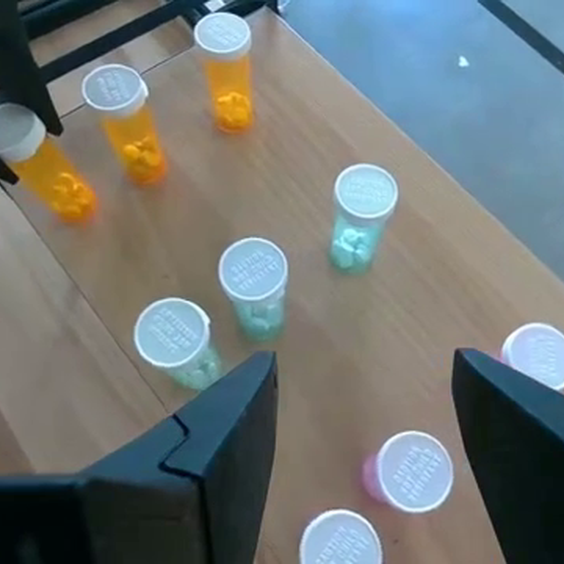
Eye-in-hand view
1. vertical gripper-frame offset to the orange medicine bottle @ [13, 138]?
To line the gripper up with the orange medicine bottle @ [13, 138] in its own frame, it must move 3.8cm up.
2. Please report the left/right offset of the orange medicine bottle @ [13, 138] from the gripper.
The left-right offset of the orange medicine bottle @ [13, 138] with respect to the end effector is 14.5cm to the left.
3. How far must the fingertips go to be at the white cap @ [539, 353]?
The distance separating the white cap @ [539, 353] from the fingertips is 10.6cm.
4. How far forward is the orange medicine bottle @ [13, 138], measured from the fingertips along where the gripper points?
The approach depth from the fingertips to the orange medicine bottle @ [13, 138] is about 12.7cm.
